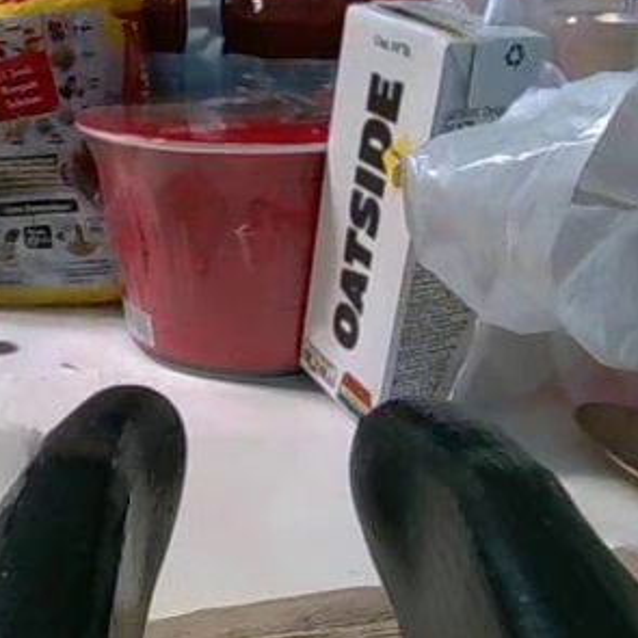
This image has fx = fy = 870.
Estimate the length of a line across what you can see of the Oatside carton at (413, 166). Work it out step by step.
Actual size ≈ 12.1 cm
Edges: (352, 406), (452, 14)
Size in pixels = √((452 − 352)² + (406 − 14)²) = 405 px
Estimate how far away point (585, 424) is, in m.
0.264
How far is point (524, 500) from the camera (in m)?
0.072
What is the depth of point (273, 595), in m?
0.208
